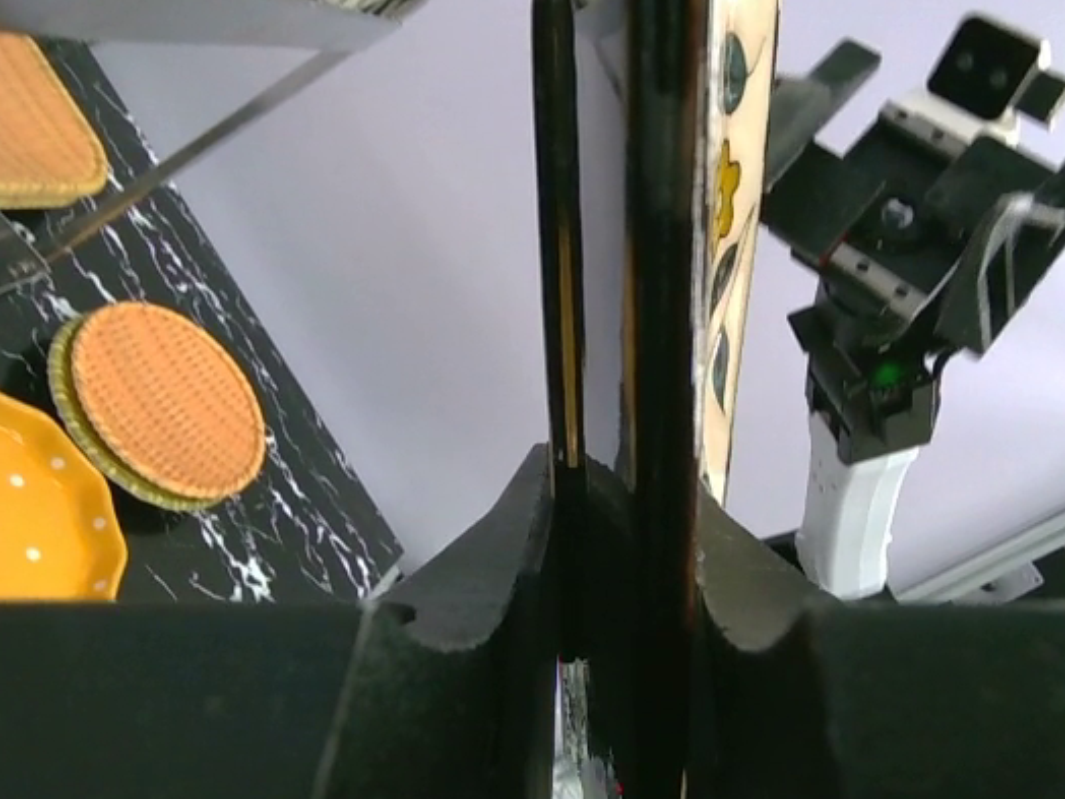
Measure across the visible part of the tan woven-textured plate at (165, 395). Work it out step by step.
Real size ≈ 17.6 cm
Edge pixels: (86, 319), (249, 482)
Size in pixels = √((249 - 86)² + (482 - 319)²) = 231 px
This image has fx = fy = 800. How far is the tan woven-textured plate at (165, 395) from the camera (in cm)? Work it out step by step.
Depth = focal length · real size / size in pixels = 800 · 17.6 / 231 = 61.0 cm
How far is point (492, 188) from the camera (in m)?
0.88
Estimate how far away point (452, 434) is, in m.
0.92
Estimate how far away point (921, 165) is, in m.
0.38
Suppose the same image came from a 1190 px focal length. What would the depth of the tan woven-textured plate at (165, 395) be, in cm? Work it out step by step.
Depth = focal length · real size / size in pixels = 1190 · 17.6 / 231 = 90.7 cm
